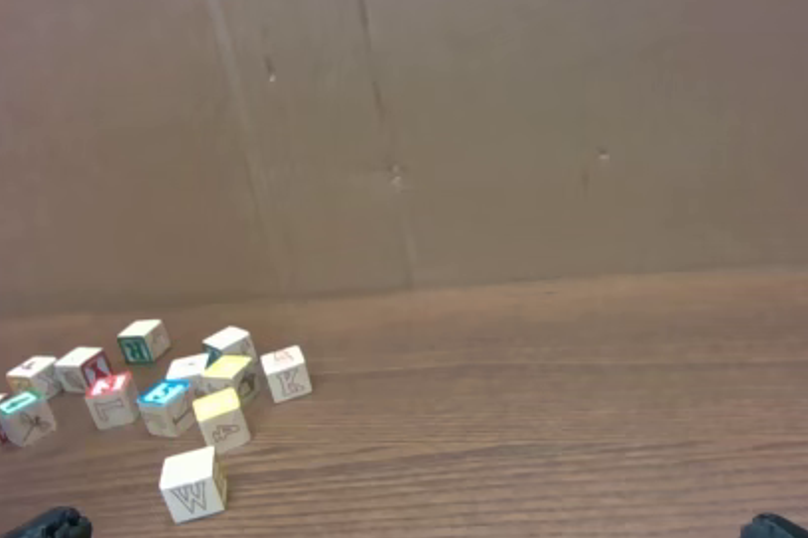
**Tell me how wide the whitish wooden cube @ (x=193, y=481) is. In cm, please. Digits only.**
3.6

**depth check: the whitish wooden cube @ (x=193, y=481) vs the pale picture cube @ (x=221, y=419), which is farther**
pale picture cube

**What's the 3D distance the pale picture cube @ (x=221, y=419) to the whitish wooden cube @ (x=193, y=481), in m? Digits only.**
0.068

